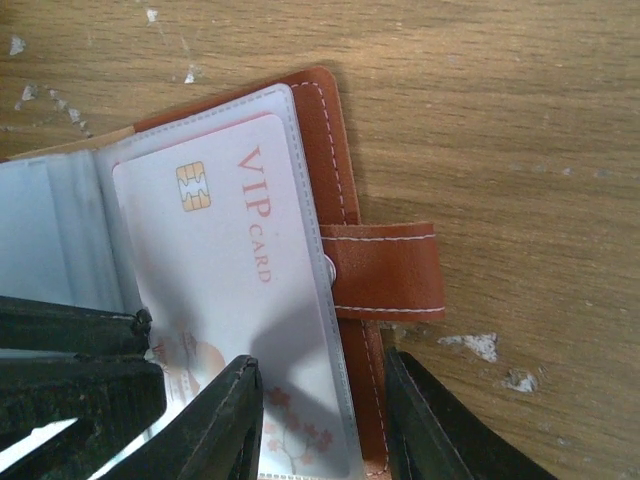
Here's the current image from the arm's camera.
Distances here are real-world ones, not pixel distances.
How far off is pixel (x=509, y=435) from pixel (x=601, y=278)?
about 1.6 in
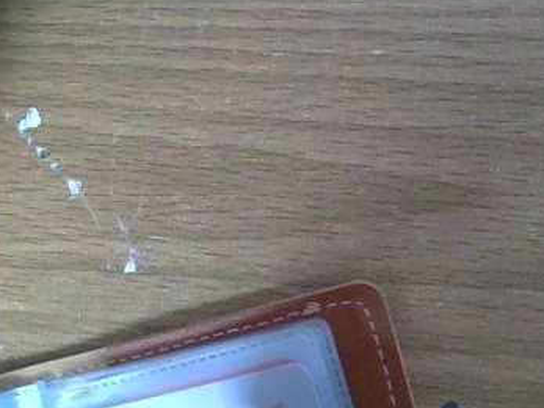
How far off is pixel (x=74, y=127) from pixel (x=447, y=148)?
about 3.1 in
